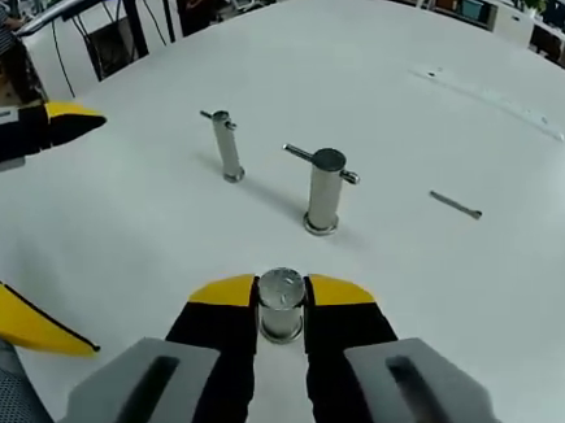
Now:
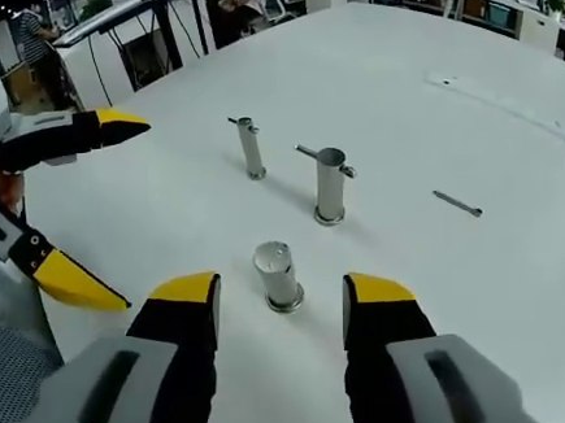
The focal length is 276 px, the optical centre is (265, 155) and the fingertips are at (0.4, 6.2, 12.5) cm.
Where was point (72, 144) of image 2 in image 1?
[20, 145]
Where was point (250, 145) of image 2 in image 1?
[226, 143]
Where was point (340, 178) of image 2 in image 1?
[339, 183]
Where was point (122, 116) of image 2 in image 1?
[75, 108]
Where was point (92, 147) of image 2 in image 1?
[42, 147]
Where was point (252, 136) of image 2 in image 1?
[229, 133]
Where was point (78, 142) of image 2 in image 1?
[27, 141]
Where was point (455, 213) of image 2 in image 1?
[454, 216]
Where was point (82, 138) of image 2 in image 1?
[31, 136]
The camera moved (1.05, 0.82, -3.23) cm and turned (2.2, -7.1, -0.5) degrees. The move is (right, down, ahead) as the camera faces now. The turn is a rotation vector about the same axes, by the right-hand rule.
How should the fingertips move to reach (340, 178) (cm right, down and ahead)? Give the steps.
Same point in image 1: (339, 183)
Lens distortion: small
Without the rotation = (339, 183) rotated by (-2.2, 7.1, 0.5) degrees = (377, 196)
Disparity in x = 377 - 340 = 37 px
Pixels from centre = 377 - 265 = 112 px
Depth = (focal length * move right - pixels from centre * move ahead) / disparity = (276 * 1.05 - 112 * (-3.23)) / 37 = (289.8 - (-361.76)) / 37 = 651.56 / 37 = 17.6 cm
Right of the camera = (x - centre x) * depth / focal length = (340 - 265) * 17.6 / 276 = 4.8 cm
Down from the camera = (y - centre y) * depth / focal length = (178 - 155) * 17.6 / 276 = 1.5 cm
Offset = (right, down, depth) - fingertips = (4.8, 1.5, 17.6) - (0.4, 6.2, 12.5) = (4.4, -4.7, 5.1) cm
Would closing now pinch that exact spot? no
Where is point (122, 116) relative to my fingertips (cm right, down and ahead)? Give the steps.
Same point in image 1: (75, 108)
Lens distortion: too large to triangulate
Estimated depth ~ 21.5 cm
Right of the camera ~ -12.4 cm
Down from the camera ~ -3.4 cm
Offset = (right, down, depth) - fingertips = (-12.4, -3.4, 21.5) - (0.4, 6.2, 12.5) = (-12.8, -9.6, 9.0) cm
Would closing now pinch that exact spot? no
